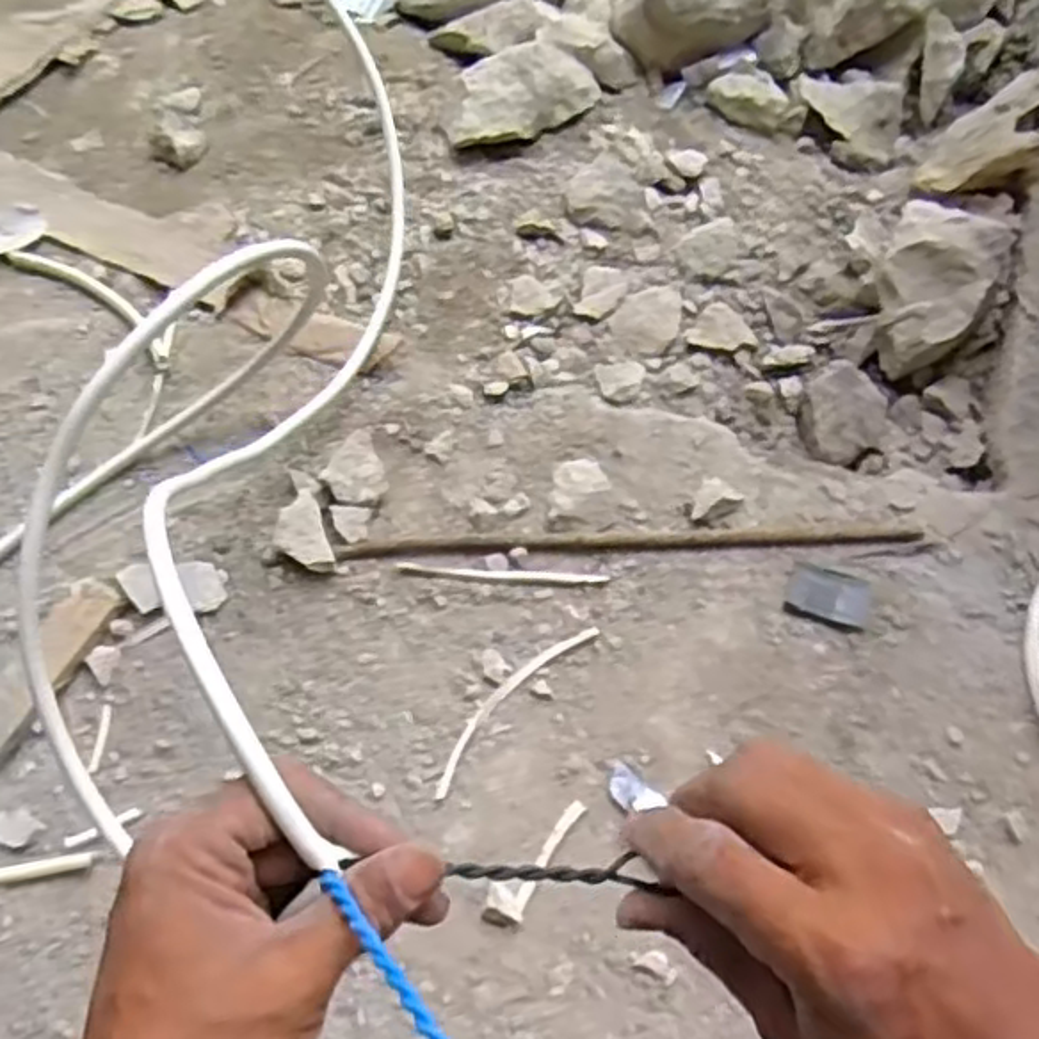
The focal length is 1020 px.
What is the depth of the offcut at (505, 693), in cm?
59.2
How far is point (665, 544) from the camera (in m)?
0.61
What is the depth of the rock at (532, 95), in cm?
73.9
